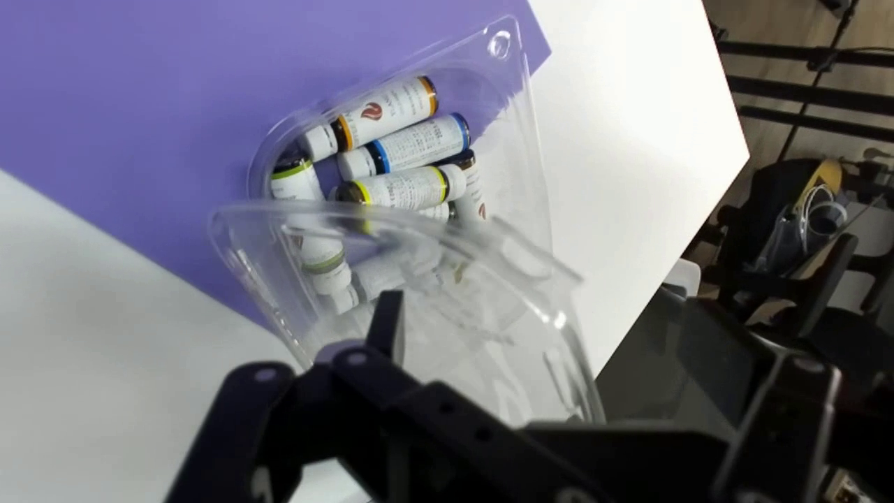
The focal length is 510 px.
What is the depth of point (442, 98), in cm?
31.0
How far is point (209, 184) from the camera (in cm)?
25.5
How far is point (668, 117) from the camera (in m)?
0.453
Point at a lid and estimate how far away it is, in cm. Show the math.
Pixel: (318, 144)
Endpoints: (304, 150), (334, 135)
Size in pixels = √((334 − 304)² + (150 − 135)²) = 34 px
Real size ≈ 1.7 cm
Depth = focal length × real size ÷ size in pixels = 510 × 1.7 ÷ 34 = 25.5 cm
